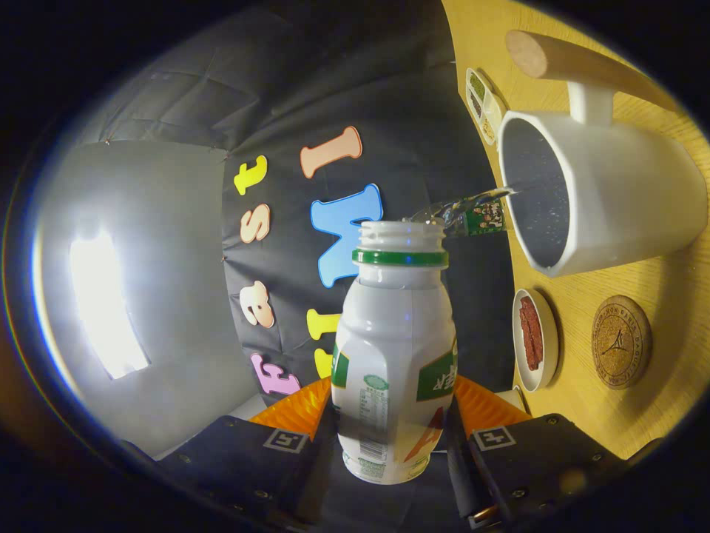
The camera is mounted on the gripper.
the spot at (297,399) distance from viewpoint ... 9.9 cm.
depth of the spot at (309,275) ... 89.3 cm.
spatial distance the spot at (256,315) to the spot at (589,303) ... 117.1 cm.
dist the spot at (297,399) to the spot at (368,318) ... 6.3 cm.
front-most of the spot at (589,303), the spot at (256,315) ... The spot at (589,303).
